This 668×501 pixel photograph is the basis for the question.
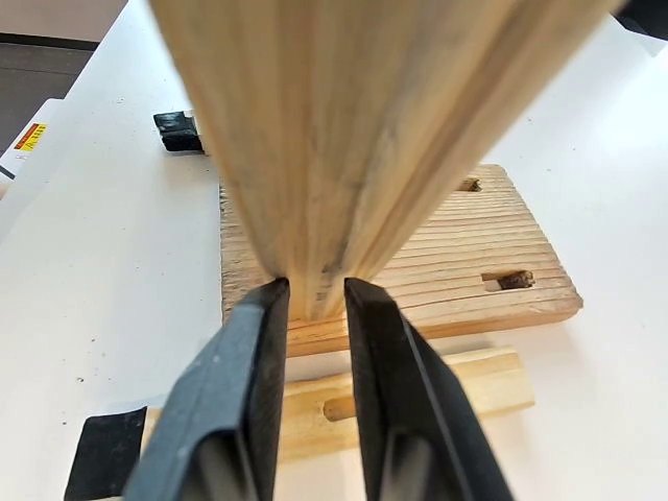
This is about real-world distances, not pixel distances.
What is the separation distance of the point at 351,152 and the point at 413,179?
15 millimetres

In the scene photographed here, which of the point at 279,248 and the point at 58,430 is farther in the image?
the point at 58,430

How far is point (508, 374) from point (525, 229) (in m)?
0.10

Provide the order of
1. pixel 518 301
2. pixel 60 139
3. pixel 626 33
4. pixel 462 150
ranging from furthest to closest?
pixel 626 33 > pixel 60 139 > pixel 518 301 > pixel 462 150

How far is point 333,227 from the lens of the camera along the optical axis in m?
0.07

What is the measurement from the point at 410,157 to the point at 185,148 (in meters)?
0.25

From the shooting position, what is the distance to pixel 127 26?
1.131ft

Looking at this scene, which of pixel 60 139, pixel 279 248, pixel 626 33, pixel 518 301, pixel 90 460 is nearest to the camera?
pixel 279 248

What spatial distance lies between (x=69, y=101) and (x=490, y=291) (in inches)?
14.61

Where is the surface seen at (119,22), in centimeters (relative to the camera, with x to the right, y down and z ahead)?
(-23.3, -27.4, 34.8)

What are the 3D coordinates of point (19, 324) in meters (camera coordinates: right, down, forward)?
(-0.178, 0.032, 0.180)

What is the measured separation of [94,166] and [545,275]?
0.33 m

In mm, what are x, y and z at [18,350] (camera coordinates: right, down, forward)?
(-172, 45, 173)

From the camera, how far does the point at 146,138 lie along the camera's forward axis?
0.26 metres

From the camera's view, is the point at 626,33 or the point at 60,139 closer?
the point at 60,139

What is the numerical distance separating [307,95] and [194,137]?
0.781 feet

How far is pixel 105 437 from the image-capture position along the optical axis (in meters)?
0.14

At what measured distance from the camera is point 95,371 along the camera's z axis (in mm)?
172

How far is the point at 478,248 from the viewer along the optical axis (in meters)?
0.20

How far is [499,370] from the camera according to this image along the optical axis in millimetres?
174

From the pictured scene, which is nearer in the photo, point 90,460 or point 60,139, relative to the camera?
point 90,460

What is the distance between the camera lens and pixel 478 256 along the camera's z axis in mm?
194

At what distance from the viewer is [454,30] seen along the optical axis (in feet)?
0.15
